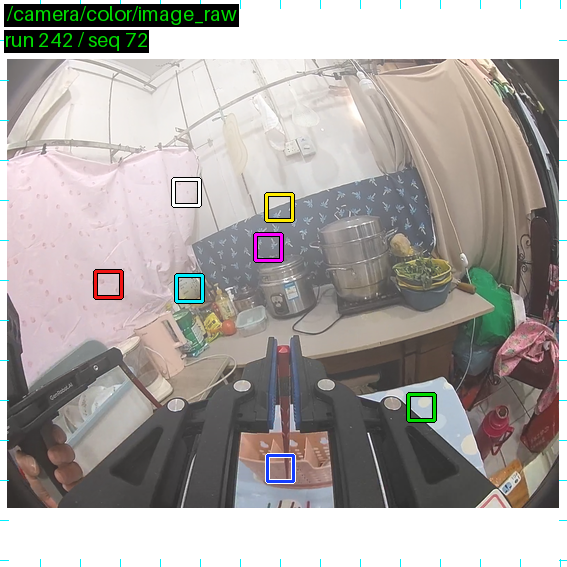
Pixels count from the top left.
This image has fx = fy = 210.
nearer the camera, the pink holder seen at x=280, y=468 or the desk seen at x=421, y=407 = The pink holder.
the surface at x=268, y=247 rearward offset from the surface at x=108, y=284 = 53.3cm.
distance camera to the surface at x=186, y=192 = 114.0cm.
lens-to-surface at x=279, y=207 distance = 110.0cm.
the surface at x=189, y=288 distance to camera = 121.9cm.
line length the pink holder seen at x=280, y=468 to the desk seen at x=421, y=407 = 34.5cm.
